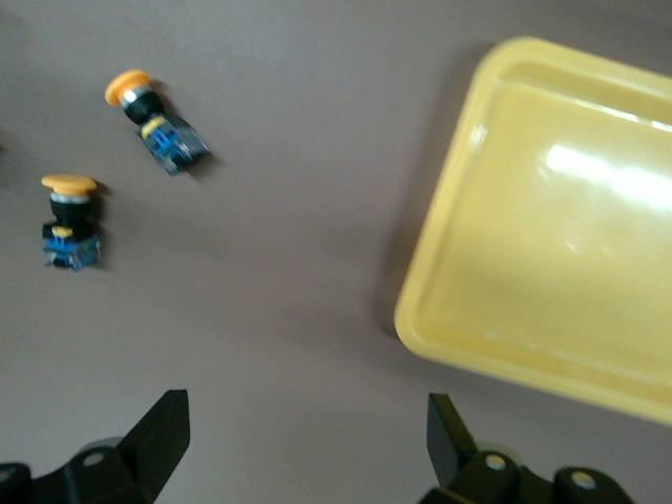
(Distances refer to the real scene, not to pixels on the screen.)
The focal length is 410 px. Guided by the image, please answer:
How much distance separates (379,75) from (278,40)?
0.085 metres

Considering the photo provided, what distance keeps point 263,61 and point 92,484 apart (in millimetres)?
315

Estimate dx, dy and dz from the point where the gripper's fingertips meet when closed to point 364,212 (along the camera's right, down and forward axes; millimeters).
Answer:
(34, -96, 193)

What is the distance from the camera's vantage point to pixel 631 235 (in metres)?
0.350

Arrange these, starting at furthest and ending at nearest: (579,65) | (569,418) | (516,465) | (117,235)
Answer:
(569,418), (117,235), (579,65), (516,465)

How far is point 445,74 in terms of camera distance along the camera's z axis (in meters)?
0.324

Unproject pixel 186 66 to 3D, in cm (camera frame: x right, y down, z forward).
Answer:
(-12.6, -15.5, 33.3)

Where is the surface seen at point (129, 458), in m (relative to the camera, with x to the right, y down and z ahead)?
(-0.059, 0.057, 0.113)

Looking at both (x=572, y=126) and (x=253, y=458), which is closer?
(x=572, y=126)

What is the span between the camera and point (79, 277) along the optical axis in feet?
1.277

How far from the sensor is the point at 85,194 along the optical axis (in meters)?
0.350

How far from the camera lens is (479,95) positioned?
30.1 centimetres

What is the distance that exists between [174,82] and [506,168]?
287 millimetres

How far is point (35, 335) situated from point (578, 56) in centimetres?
54.4

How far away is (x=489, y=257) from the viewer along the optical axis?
1.184ft

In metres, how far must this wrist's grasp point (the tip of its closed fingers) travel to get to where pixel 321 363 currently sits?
0.240

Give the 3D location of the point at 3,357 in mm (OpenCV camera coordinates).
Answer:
(-347, 108, 417)

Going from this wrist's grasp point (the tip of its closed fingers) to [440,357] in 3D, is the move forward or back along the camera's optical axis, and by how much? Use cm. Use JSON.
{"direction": "forward", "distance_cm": 19.9}

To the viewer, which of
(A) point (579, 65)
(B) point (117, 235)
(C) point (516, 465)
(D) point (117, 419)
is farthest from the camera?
(D) point (117, 419)

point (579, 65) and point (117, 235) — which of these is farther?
point (117, 235)

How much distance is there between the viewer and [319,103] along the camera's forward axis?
0.335 m

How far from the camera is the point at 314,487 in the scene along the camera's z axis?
43.9 centimetres

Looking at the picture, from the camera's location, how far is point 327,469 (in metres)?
0.432

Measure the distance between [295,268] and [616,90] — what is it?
0.292 meters

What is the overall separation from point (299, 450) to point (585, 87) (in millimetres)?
424

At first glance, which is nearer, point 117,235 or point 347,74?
point 347,74

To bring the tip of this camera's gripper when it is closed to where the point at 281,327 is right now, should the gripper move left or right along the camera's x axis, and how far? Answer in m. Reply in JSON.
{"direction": "left", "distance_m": 0.044}
